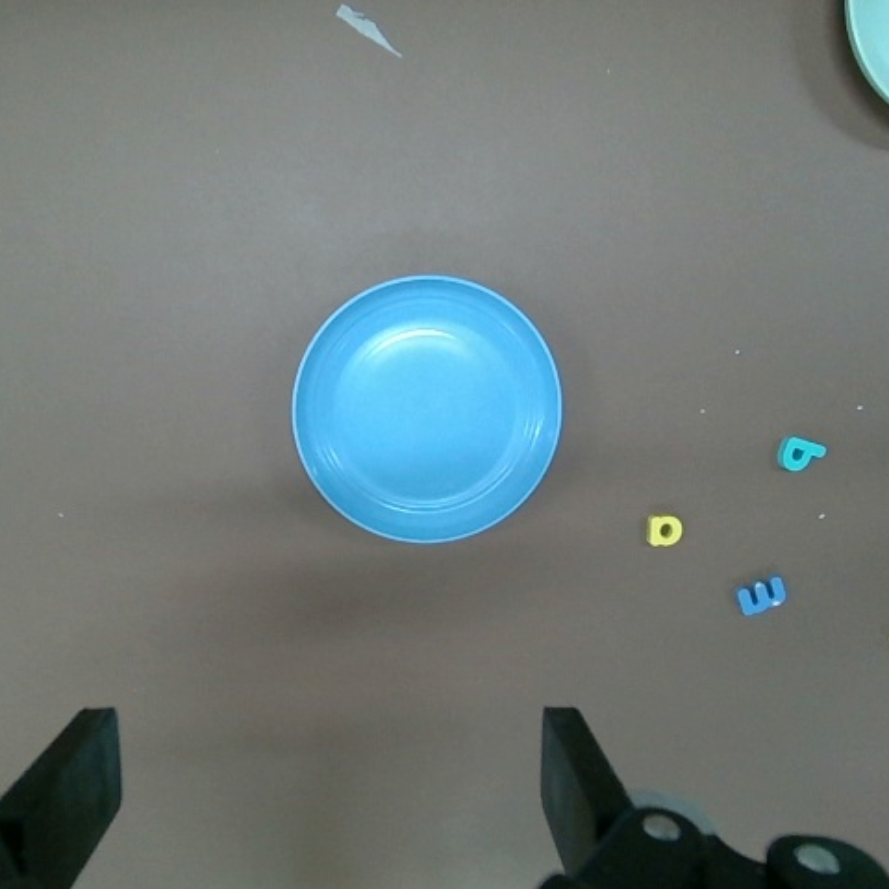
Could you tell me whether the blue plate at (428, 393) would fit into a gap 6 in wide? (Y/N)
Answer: N.
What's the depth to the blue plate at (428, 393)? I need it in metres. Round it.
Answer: Around 0.54 m.
